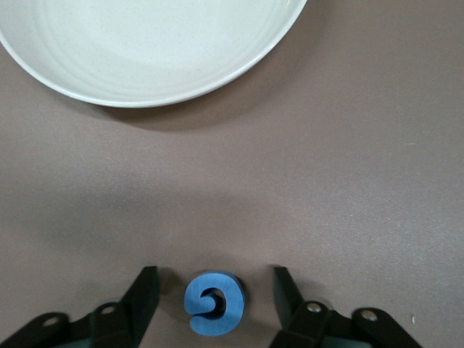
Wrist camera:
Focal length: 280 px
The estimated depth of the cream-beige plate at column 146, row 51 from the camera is 0.180 m.
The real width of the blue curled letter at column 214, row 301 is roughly 0.032 m.
